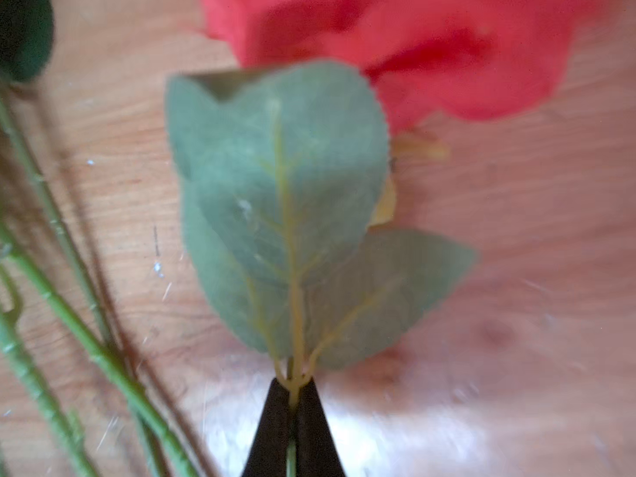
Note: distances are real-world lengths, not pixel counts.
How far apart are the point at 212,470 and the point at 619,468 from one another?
138 millimetres

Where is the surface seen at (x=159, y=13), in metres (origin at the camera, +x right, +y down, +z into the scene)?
(-0.064, -0.085, 0.108)

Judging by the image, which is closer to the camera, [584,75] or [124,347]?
[584,75]

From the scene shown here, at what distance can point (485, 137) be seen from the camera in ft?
0.328

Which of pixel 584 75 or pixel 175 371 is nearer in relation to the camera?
pixel 584 75

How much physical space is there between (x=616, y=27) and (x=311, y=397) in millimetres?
138

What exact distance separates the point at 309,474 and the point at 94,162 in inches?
5.17

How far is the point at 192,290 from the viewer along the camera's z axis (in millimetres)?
114

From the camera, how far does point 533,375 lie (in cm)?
10.4

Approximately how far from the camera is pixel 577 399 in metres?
0.103

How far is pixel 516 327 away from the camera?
104 millimetres

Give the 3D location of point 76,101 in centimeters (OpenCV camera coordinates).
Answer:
(-10.4, -5.5, 11.4)

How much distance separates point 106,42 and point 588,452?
223 millimetres

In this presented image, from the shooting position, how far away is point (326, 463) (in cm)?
6.4

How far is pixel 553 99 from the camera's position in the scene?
97 millimetres

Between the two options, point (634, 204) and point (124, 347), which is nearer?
point (634, 204)

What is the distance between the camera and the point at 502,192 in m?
0.101

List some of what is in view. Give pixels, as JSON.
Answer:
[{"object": "red rose", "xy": [405, 39]}]
